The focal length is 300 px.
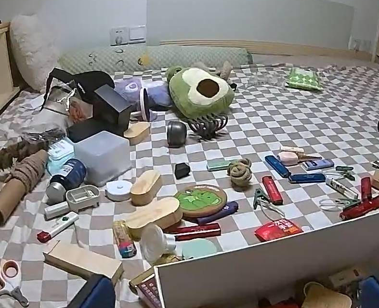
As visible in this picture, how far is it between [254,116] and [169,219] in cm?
51.1

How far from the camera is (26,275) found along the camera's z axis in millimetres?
354

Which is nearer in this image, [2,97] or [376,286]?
[376,286]

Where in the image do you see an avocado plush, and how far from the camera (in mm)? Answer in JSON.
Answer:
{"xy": [198, 91], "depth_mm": 800}

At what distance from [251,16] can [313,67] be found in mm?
408

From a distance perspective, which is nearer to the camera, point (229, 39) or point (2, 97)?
point (2, 97)

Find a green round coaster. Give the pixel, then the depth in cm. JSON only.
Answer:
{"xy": [201, 198], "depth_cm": 51.3}

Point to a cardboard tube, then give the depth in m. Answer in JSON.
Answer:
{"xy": [12, 195], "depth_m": 0.477}

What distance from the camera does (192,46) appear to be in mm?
1342

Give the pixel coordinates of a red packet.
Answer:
(280,231)

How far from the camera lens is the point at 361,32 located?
1.50 meters

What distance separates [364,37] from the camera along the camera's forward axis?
151.8 cm

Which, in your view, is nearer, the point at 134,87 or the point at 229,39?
the point at 134,87

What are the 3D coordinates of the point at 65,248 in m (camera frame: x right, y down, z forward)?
(-0.184, 0.129, 0.390)

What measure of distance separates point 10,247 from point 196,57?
113.9 cm

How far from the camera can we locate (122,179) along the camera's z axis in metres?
0.60

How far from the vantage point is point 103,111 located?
721mm

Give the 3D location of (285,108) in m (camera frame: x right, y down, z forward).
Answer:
(0.306, -0.154, 0.920)

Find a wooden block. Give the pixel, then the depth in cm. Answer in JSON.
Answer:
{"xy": [82, 262], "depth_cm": 36.8}

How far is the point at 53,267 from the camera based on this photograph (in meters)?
0.37

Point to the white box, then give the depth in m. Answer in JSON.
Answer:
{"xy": [335, 243], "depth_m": 0.292}

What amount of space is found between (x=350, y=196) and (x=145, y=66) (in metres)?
1.03

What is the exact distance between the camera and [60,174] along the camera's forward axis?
1.718ft
